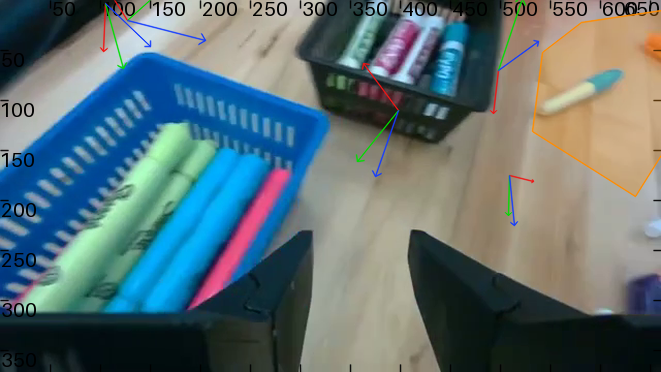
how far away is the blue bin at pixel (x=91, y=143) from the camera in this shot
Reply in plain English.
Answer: Depth: 16.5 cm.
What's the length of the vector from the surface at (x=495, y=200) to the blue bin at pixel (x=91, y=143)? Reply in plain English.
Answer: Looks like 22.9 cm.
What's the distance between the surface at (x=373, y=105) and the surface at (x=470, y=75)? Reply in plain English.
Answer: It's about 6.7 cm.
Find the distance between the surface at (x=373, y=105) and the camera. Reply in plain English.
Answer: I'd say 21.2 cm.
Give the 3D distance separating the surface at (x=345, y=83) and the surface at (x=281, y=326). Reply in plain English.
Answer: About 16.4 cm apart.
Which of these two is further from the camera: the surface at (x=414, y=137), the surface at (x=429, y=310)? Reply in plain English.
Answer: the surface at (x=414, y=137)
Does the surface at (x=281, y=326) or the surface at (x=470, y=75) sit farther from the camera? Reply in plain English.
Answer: The surface at (x=470, y=75) is further.
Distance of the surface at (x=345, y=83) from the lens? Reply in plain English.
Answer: 20.1 cm from the camera.
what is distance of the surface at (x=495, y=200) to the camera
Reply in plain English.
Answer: It's about 21.1 cm away.
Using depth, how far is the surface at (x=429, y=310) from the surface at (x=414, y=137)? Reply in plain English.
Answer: About 16.2 cm apart.
